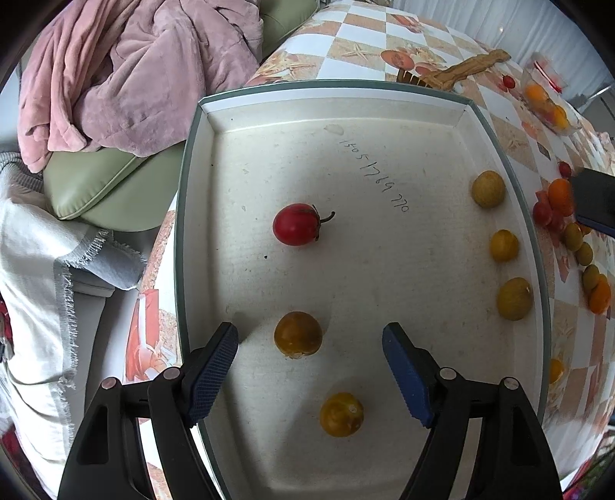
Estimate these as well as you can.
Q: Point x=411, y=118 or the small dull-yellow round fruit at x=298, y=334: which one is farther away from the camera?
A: Point x=411, y=118.
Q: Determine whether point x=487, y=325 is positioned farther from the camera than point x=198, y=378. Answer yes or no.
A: Yes.
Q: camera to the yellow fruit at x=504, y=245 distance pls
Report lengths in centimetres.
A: 12cm.
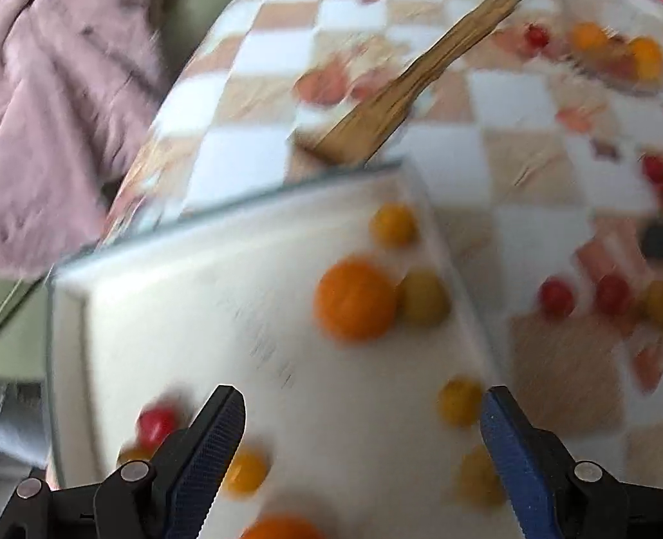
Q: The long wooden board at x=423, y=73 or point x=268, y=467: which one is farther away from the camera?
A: The long wooden board at x=423, y=73.
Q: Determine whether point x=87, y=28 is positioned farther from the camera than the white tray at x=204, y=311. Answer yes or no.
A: Yes.
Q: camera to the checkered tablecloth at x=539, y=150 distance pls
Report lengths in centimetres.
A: 23cm.
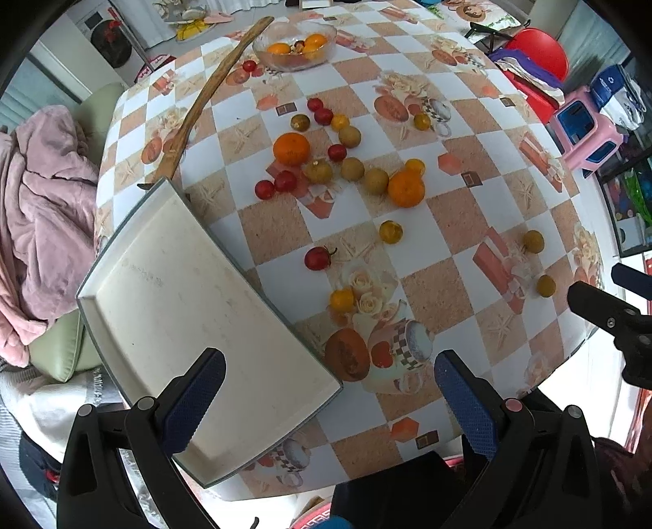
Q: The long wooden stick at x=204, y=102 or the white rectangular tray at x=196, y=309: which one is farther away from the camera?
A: The long wooden stick.
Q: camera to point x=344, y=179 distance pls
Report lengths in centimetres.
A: 25cm.
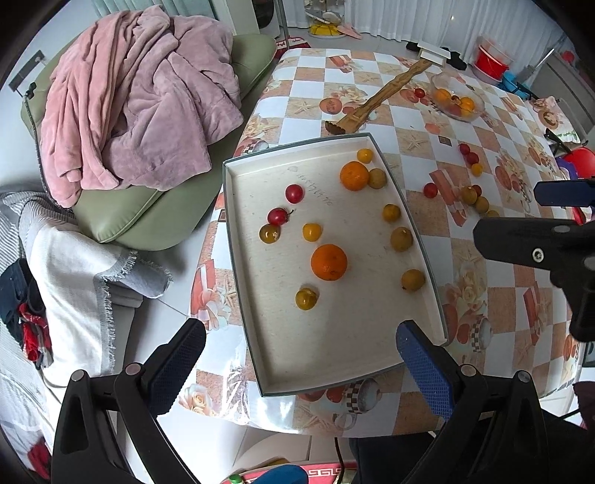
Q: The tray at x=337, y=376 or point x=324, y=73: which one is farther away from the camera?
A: Point x=324, y=73.
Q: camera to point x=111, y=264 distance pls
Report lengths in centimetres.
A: 49cm.
